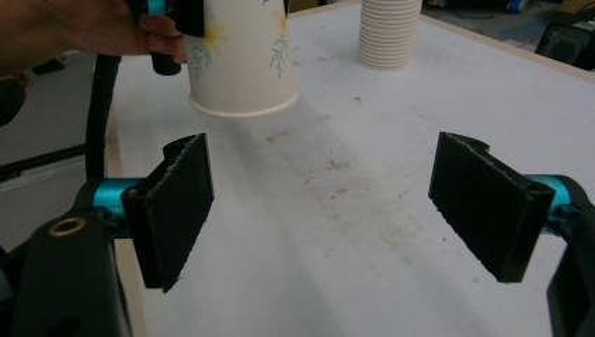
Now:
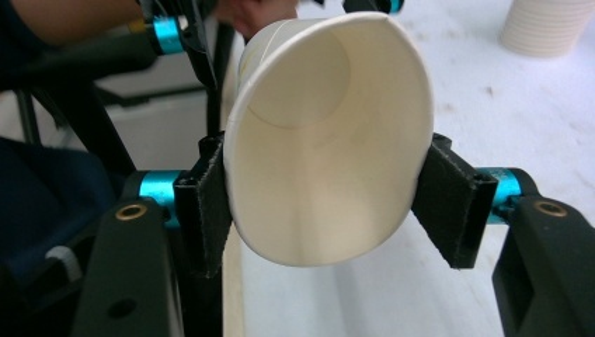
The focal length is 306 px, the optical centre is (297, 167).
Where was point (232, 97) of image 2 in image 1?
[117, 140]
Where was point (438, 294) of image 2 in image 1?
[345, 278]
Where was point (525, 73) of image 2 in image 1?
[382, 82]
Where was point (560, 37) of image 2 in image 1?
[399, 52]
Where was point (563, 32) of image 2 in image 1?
[400, 49]
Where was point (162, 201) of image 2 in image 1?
on the gripper
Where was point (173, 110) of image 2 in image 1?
[58, 176]
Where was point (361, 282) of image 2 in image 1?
[274, 289]
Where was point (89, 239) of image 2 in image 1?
on the gripper
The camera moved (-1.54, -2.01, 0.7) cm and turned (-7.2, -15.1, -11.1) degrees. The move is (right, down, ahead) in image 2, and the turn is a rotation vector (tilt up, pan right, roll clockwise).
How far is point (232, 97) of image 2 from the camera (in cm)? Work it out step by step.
Match in image 1: (117, 140)
Lens distortion: small
Without the rotation = (117, 140) rotated by (7.2, 15.1, 11.1) degrees = (221, 81)
Disparity in y = 81 - 97 = -16 px
Pixels from centre = 81 - 167 = -86 px
Depth = (focal length · move down - pixels from centre · move ahead) / disparity = (306 · (-2.01) - (-86) · 0.7) / (-16) = (-615.06 - (-60.2)) / (-16) = -554.86 / (-16) = 34.7 cm
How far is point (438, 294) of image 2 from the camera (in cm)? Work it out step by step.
Match in image 1: (345, 278)
Lens distortion: small
Without the rotation = (345, 278) rotated by (7.2, 15.1, 11.1) degrees = (409, 257)
Disparity in y = 257 - 294 = -37 px
Pixels from centre = 257 - 167 = 90 px
Depth = (focal length · move down - pixels from centre · move ahead) / disparity = (306 · (-2.01) - 90 · 0.7) / (-37) = (-615.06 - 63) / (-37) = -678.06 / (-37) = 18.3 cm
